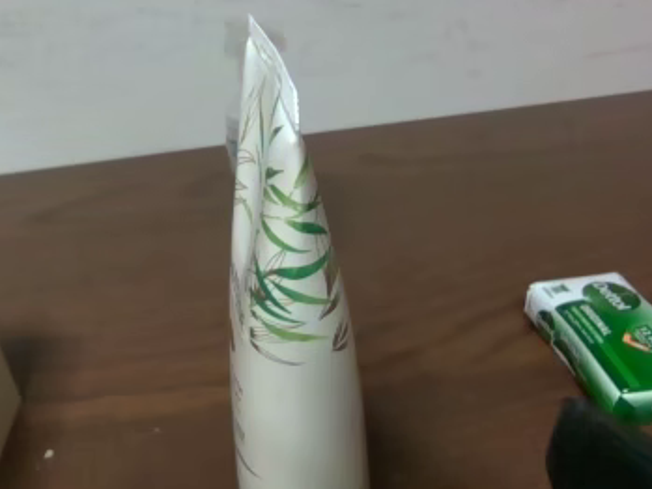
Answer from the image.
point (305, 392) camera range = 18 centimeters
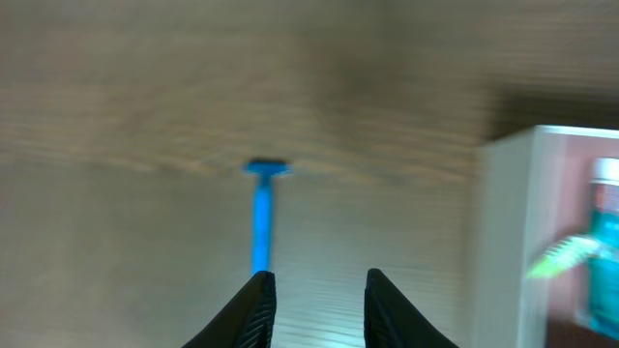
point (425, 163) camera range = 29 centimeters
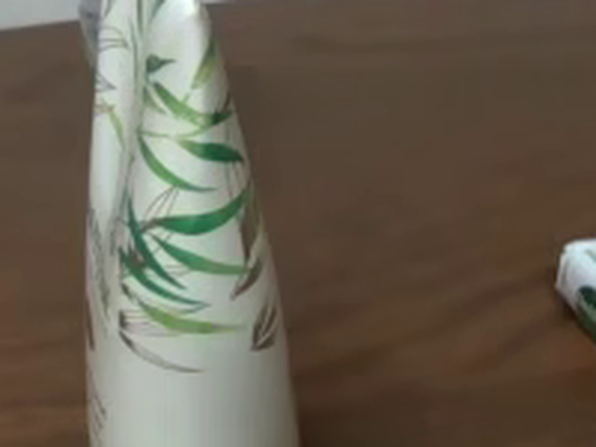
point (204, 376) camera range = 18 centimeters
